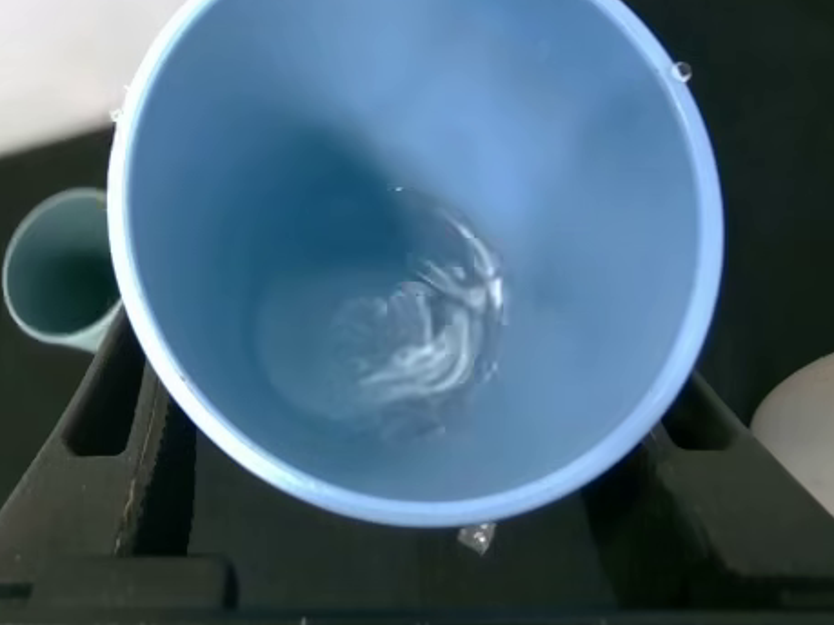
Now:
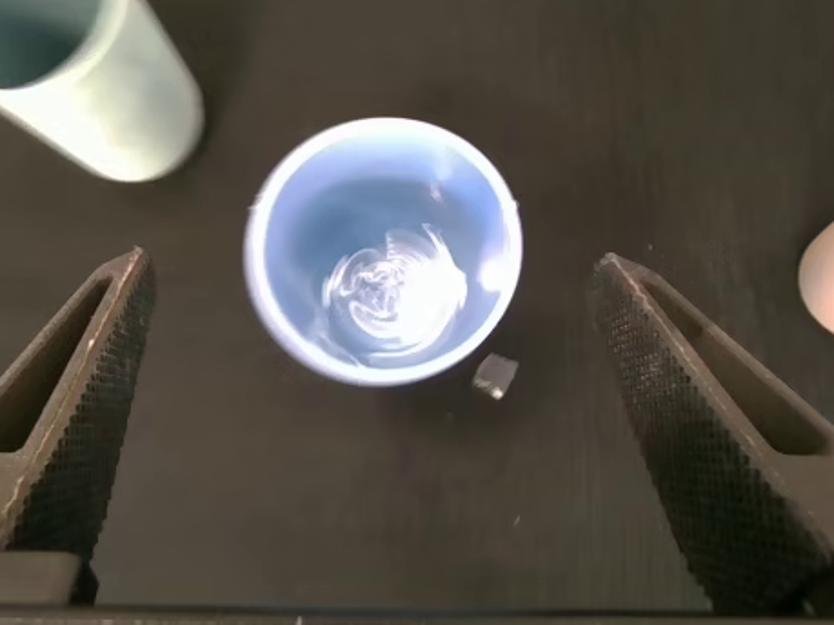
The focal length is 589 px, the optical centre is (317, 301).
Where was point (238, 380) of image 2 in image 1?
[253, 534]
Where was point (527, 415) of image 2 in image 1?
[509, 572]
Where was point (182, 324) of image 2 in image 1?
[204, 481]
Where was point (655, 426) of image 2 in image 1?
on the gripper
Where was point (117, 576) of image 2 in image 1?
out of view
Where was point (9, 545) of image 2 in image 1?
on the gripper
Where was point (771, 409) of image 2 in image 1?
on the gripper
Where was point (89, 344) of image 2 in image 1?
on the gripper
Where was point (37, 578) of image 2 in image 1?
on the gripper
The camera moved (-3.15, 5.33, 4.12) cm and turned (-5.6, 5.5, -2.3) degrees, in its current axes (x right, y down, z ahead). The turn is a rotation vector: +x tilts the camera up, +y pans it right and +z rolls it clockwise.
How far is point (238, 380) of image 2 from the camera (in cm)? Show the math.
Match in image 1: (253, 534)
Lens distortion: small
Without the rotation = (253, 534) rotated by (5.6, -5.5, 2.3) degrees = (190, 469)
Disparity in y = 469 − 380 = 89 px
Pixels from centre = 469 − 301 = 168 px
Depth = (focal length × move down − pixels from centre × move ahead) ÷ disparity = (589 × 5.33 − 168 × 4.12) ÷ 89 = (3139.37 − 692.16) ÷ 89 = 2447.21 ÷ 89 = 27.5 cm
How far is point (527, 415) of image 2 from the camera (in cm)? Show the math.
Match in image 1: (509, 572)
Lens distortion: small
Without the rotation = (509, 572) rotated by (5.6, -5.5, 2.3) degrees = (433, 505)
Disparity in x = 433 − 527 = -94 px
Pixels from centre = 433 − 317 = 116 px
Depth = (focal length × move right − pixels from centre × move ahead) ÷ disparity = (589 × (-3.15) − 116 × 4.12) ÷ (-94) = (-1855.35 − 477.92) ÷ (-94) = -2333.27 ÷ (-94) = 24.8 cm
